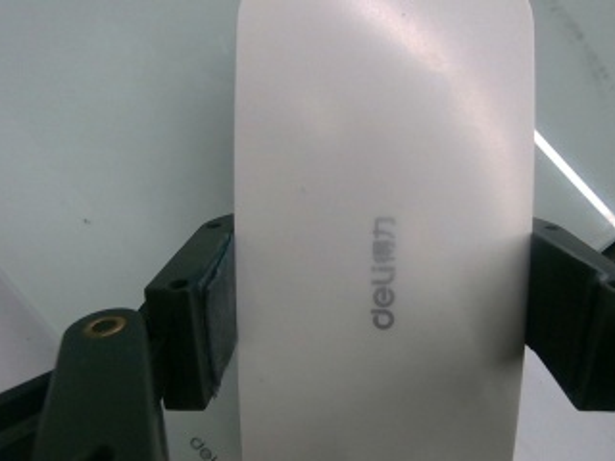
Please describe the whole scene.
Two dark gripper fingers hold a smooth white object with rounded corners and grey deli lettering. Behind it is a pale, shiny surface with a few dark specks, smudges and a bright streak of light. Part of another deli logo shows near the bottom left.
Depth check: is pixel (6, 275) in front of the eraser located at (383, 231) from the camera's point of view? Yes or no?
No
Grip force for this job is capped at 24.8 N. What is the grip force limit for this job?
24.8 N
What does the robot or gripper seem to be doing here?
It seems to be gripping a white whiteboard eraser, perhaps to wipe the board.
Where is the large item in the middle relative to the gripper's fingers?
It is between the two fingers, with one on its left and one on its right.
